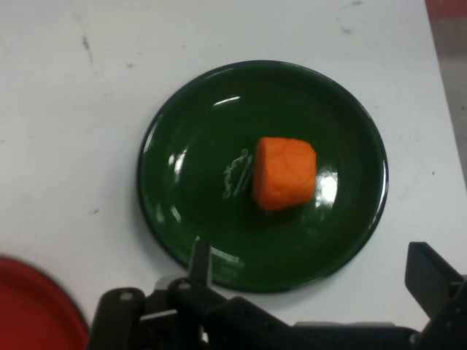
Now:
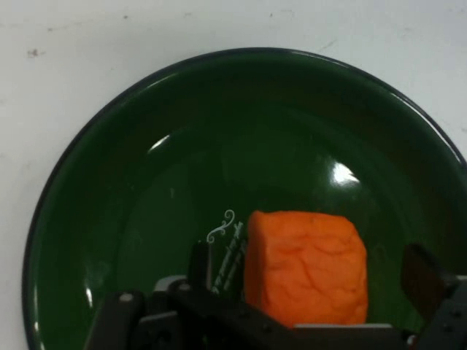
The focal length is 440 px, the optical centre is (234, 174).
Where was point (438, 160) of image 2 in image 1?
[358, 118]
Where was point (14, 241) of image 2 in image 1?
[123, 166]
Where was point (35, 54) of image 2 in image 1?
[131, 66]
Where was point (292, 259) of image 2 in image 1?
[278, 155]
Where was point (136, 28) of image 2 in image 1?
[190, 52]
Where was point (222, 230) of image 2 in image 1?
[241, 159]
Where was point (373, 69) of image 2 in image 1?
[326, 75]
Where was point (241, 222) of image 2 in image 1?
[251, 155]
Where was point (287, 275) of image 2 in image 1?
[276, 162]
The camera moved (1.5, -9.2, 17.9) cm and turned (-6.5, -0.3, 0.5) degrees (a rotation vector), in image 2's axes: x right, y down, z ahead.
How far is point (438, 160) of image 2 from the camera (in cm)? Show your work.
Same point in image 1: (358, 118)
Lens distortion: small
Without the rotation = (358, 118) rotated by (6.5, 0.3, -0.5) degrees = (362, 65)
Parallax in y = 65 - 160 = -95 px
Pixels from centre = 65 - 174 = -109 px
Depth = (focal length · move down - pixels from centre · move ahead) / parallax = (440 · (-9.2) - (-109) · 17.9) / (-95) = (-4048 - (-1951.1)) / (-95) = -2096.9 / (-95) = 22.1 cm
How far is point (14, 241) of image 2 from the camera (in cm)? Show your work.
Same point in image 1: (123, 166)
Lens distortion: small
Without the rotation = (123, 166) rotated by (6.5, 0.3, -0.5) degrees = (124, 117)
Parallax in y = 117 - 241 = -124 px
Pixels from centre = 117 - 174 = -57 px
Depth = (focal length · move down - pixels from centre · move ahead) / parallax = (440 · (-9.2) - (-57) · 17.9) / (-124) = (-4048 - (-1020.3)) / (-124) = -3027.7 / (-124) = 24.4 cm
